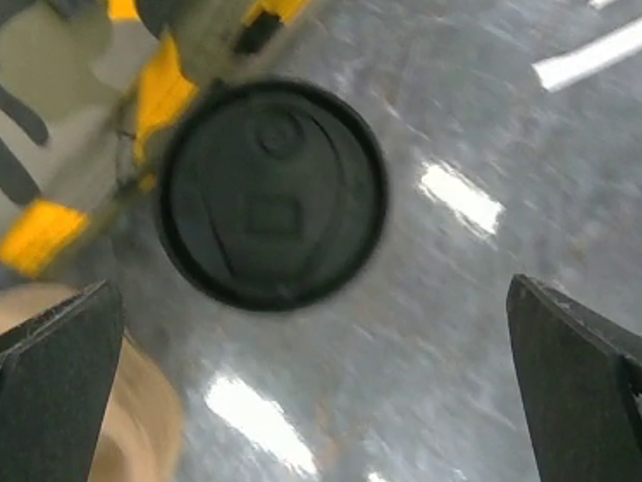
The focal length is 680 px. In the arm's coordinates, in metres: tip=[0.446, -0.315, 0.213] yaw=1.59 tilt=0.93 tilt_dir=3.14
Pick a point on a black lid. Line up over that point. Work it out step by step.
Black lid: pixel (274, 181)
Spot straight below the gripper: (308, 275)
Offset right in the picture ≈ -0.012 m
Offset up in the picture ≈ 0.034 m
Picture right, in the arm's axes = (cos(yaw), sin(yaw)) = (cos(1.59), sin(1.59)) = (-0.019, 1.000)
Picture up, in the arm's axes = (-sin(yaw), cos(yaw)) = (-1.000, -0.019)
Move = offset right × picture right + offset up × picture up = -0.012 × (-0.019, 1.000) + 0.034 × (-1.000, -0.019) = (-0.034, -0.013) m
Goal = tip + move = (0.446, -0.315) + (-0.034, -0.013) = (0.412, -0.328) m
Length of the move = √((-0.034)² + (-0.013)²) = 0.036 m
Lined up already (within 0.02 m)? 0.036 ≥ 0.02, so no
